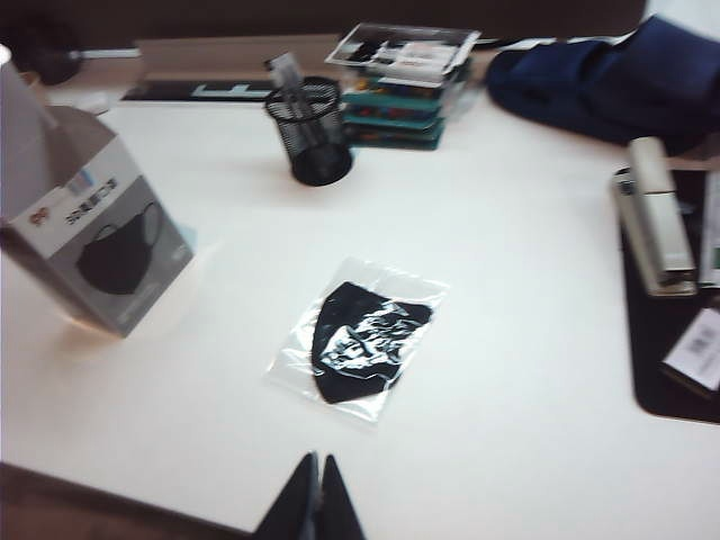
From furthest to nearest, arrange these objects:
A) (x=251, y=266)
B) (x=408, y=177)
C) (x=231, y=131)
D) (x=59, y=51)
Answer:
(x=59, y=51) → (x=231, y=131) → (x=408, y=177) → (x=251, y=266)

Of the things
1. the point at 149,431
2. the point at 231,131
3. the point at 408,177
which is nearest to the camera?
the point at 149,431

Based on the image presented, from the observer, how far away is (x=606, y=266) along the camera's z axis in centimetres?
48.7

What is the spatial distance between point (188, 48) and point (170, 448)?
664 millimetres

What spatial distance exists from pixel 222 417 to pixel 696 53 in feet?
1.904

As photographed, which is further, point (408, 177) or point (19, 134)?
point (408, 177)

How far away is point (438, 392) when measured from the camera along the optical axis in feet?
1.426

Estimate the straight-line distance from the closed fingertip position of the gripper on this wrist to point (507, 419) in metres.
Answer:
0.347

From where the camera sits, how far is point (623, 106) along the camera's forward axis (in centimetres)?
55.2

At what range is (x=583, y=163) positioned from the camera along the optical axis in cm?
58.1

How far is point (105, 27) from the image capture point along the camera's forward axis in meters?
0.895

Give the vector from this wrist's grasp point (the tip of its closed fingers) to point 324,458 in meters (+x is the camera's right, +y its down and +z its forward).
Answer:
(-0.025, 0.116, 0.318)

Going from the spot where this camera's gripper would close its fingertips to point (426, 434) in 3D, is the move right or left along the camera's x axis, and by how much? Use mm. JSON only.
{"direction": "right", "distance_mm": 58}

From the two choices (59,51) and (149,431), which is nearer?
(149,431)

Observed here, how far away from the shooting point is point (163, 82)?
86.5 centimetres

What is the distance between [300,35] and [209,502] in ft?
2.149

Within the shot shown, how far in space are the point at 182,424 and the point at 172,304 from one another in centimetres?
14.2

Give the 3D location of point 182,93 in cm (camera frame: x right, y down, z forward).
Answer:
(-29.7, -28.2, 83.2)

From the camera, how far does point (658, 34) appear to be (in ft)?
1.719

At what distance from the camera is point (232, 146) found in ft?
2.346

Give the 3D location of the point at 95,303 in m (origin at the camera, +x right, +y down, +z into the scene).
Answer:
(-0.256, 0.033, 0.485)

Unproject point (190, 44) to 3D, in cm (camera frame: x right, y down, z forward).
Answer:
(-28.7, -36.5, 83.8)

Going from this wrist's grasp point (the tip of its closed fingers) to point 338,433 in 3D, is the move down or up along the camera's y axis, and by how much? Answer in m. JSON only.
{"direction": "down", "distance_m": 0.100}

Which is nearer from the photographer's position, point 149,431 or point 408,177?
point 149,431

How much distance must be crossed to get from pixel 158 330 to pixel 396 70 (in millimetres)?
418

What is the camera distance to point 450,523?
370mm

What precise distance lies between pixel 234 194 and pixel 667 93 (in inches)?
19.46
